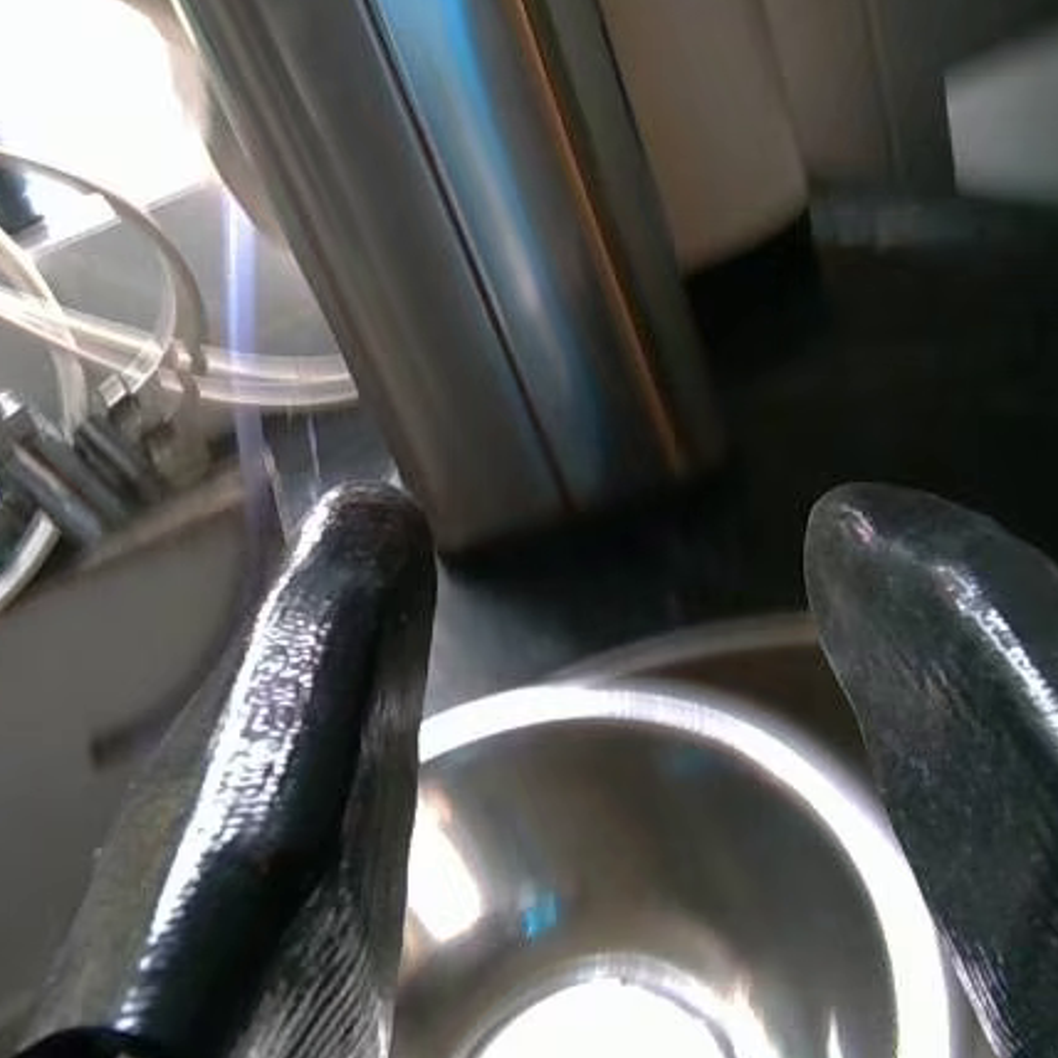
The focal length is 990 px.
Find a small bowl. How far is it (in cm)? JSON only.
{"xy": [641, 871], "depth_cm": 18.0}
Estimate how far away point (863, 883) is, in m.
0.132
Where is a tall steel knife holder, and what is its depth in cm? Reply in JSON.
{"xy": [470, 203], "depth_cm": 28.3}
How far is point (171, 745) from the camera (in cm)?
6.4
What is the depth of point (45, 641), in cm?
48.6
